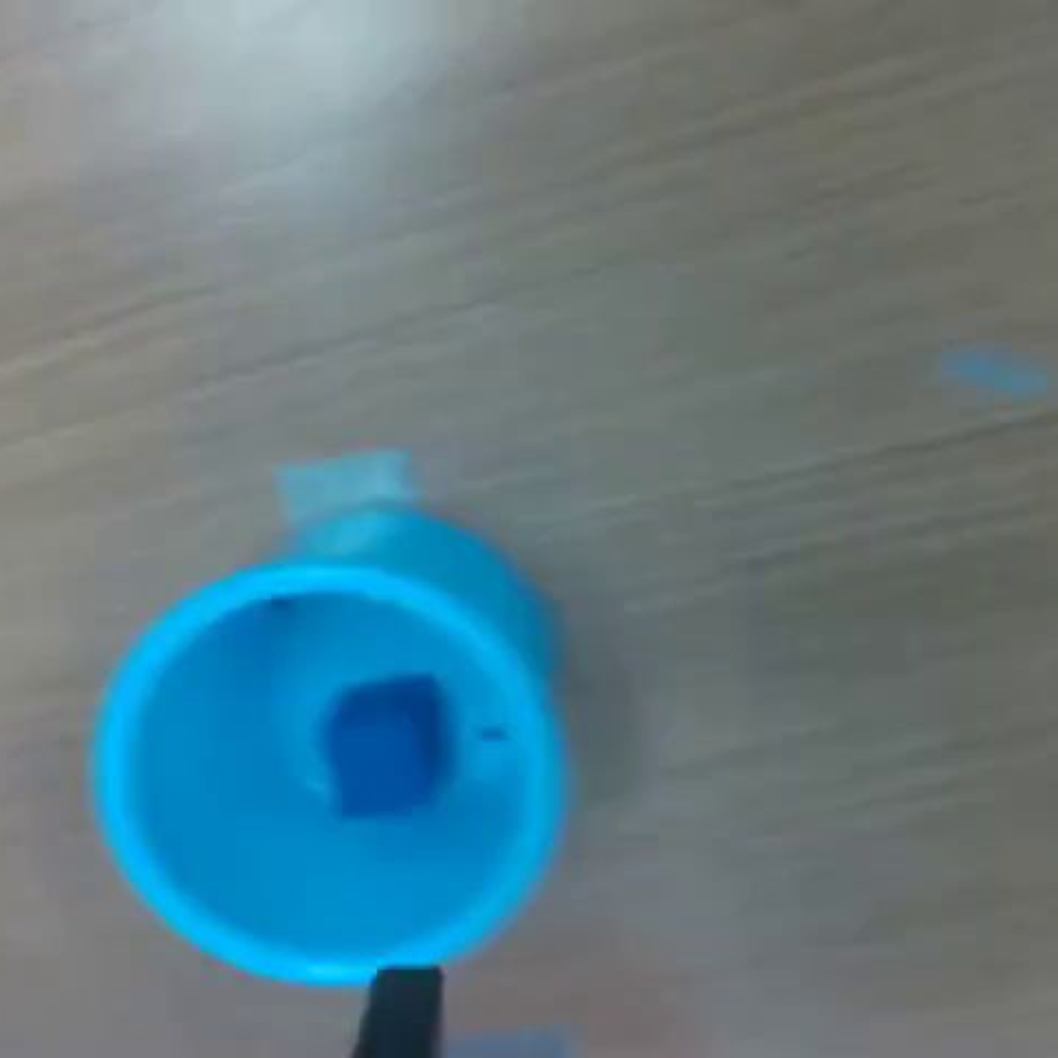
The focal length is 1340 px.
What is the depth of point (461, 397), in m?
0.331
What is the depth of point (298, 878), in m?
0.326
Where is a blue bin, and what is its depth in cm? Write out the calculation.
Position in the image: (329, 759)
Endpoints: (241, 574), (453, 957)
Size in the image = √((453 - 241)² + (957 - 574)²) = 438 px
Actual size ≈ 9.8 cm
Depth = focal length · actual size / size in the image = 1340 · 9.8 / 438 = 30.0 cm
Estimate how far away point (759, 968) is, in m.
0.379
